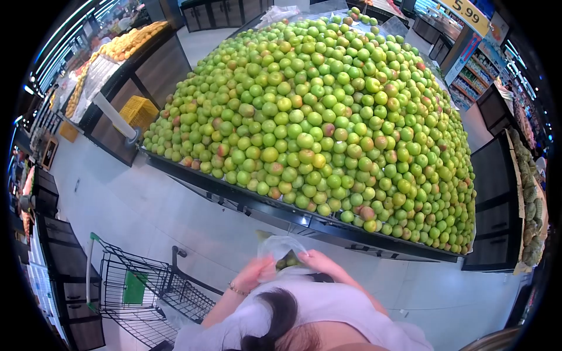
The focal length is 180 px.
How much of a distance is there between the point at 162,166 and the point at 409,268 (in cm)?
185.1

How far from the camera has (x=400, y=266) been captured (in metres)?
1.164

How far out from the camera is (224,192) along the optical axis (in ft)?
2.106

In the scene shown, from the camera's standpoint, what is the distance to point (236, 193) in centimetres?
61.8

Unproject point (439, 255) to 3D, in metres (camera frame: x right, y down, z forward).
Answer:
(0.609, 0.292, 0.460)

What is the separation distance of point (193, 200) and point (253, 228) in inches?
21.45

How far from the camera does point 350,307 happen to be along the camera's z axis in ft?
0.684

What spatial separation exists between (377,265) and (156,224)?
2025 millimetres

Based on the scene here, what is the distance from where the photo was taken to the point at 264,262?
1.264ft

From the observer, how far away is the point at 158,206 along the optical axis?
1.384 m

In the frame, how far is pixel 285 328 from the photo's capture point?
0.533 ft

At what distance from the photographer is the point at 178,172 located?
63.3 centimetres

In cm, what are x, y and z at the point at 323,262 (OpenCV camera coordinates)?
(10.3, 21.0, 42.9)

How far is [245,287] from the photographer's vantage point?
0.365 metres

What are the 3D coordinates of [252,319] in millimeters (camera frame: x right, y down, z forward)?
(-43, 184, 186)
